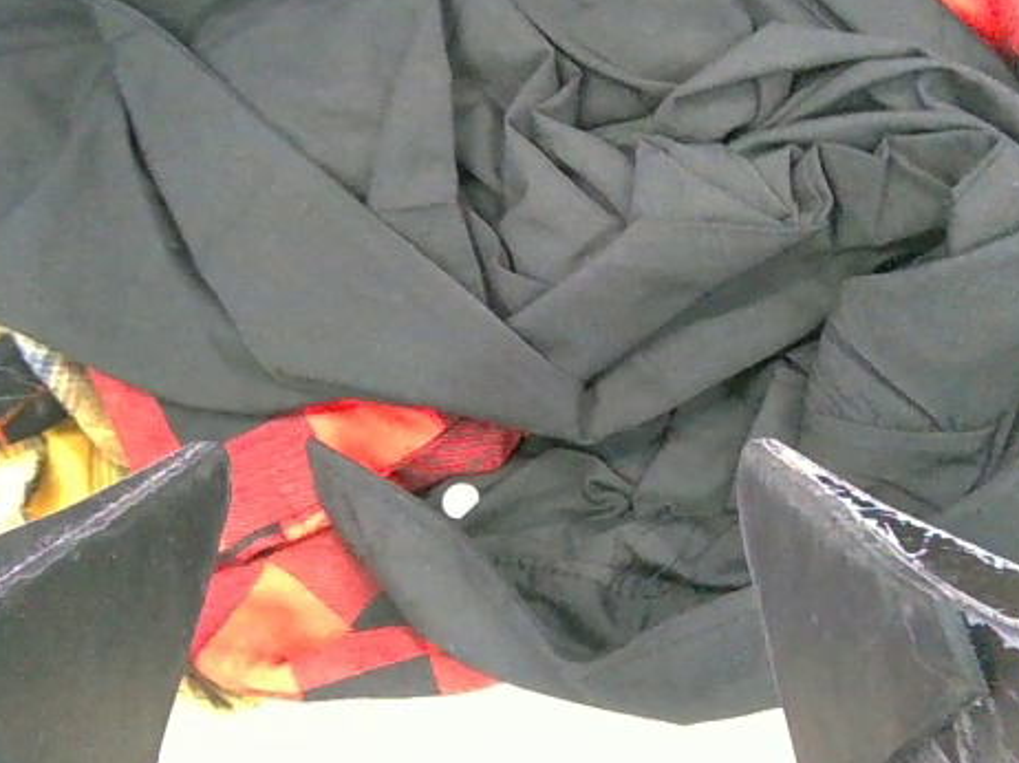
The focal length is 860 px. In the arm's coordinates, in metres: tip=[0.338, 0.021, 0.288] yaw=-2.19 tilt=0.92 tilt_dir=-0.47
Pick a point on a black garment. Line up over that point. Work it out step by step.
Black garment: pixel (301, 104)
Spot straight below the gripper: (561, 429)
Gap right in the picture ≈ -0.074 m
Gap up in the picture ≈ 0.093 m
Picture right, in the arm's axes = (cos(yaw), sin(yaw)) = (cos(-2.19), sin(-2.19)) = (-0.580, -0.814)
Picture up, in the arm's axes = (-sin(yaw), cos(yaw)) = (0.814, -0.580)
Move = gap right × picture right + gap up × picture up = -0.074 × (-0.580, -0.814) + 0.093 × (0.814, -0.580) = (0.119, 0.006) m
Target = tip + move = (0.338, 0.021) + (0.119, 0.006) = (0.457, 0.027) m
Distance to move = √(0.119² + 0.006²) = 0.119 m
Lined up before the move (within 0.02 m)? 0.119 ≥ 0.02, so no
